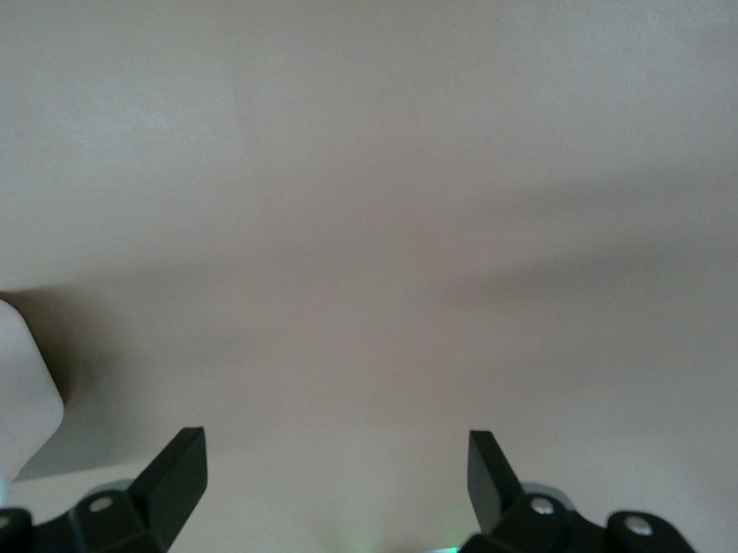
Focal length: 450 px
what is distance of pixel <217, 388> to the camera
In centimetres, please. roughly 55.8cm
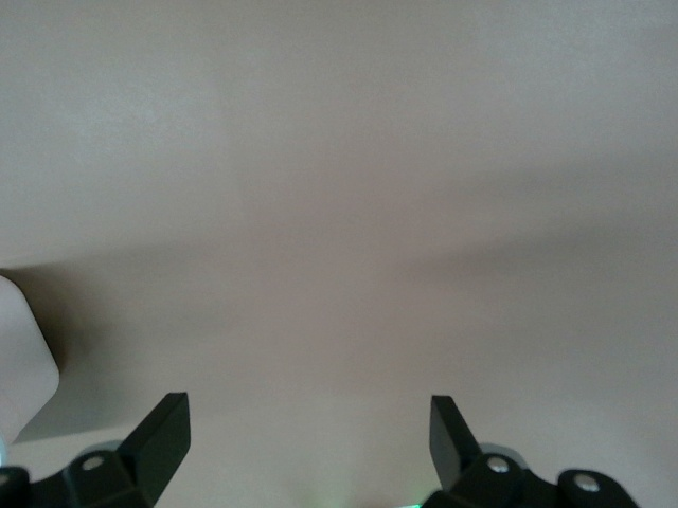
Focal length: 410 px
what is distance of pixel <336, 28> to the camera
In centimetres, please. roughly 43.6cm
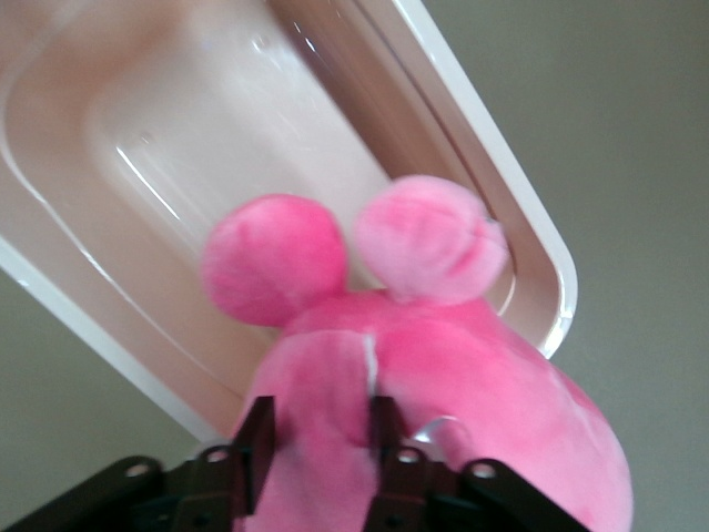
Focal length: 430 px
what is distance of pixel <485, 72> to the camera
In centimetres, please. roughly 35.1cm
